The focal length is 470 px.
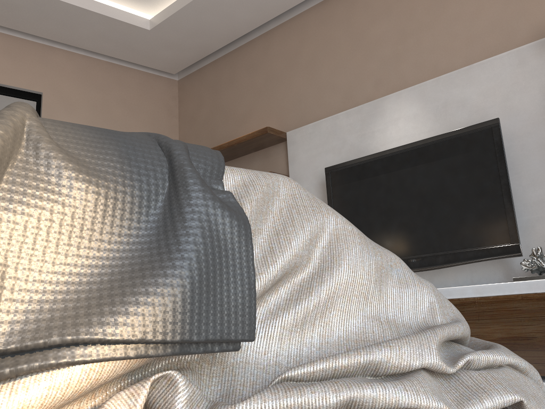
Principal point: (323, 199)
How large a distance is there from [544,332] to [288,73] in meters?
2.50

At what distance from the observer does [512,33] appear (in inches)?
99.7

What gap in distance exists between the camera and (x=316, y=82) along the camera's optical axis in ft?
11.0

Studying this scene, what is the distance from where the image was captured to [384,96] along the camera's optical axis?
2986 mm

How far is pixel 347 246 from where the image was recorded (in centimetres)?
62

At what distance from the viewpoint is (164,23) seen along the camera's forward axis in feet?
11.5

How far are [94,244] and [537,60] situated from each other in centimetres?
248

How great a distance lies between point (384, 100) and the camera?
293 cm

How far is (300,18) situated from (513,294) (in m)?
2.54

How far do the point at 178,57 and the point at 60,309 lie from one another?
4.01 metres

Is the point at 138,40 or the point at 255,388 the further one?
the point at 138,40

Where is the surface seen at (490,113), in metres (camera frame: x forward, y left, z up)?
(2.51, -0.89, 0.46)

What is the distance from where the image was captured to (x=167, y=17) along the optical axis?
11.3ft

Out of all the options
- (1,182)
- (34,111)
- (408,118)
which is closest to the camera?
(1,182)

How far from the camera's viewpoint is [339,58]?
325 centimetres

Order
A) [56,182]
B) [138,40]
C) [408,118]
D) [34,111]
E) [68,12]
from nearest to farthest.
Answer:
1. [56,182]
2. [34,111]
3. [408,118]
4. [68,12]
5. [138,40]

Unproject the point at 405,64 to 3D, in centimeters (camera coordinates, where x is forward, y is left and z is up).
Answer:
(292, -51, 85)

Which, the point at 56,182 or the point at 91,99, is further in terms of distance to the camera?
the point at 91,99

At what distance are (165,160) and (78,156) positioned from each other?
0.09 m

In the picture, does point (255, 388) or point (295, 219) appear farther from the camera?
point (295, 219)

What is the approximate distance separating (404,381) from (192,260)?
0.24 metres

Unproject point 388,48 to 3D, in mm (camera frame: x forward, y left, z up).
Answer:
(3009, -414, 971)

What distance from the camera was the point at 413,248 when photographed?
2.54 m
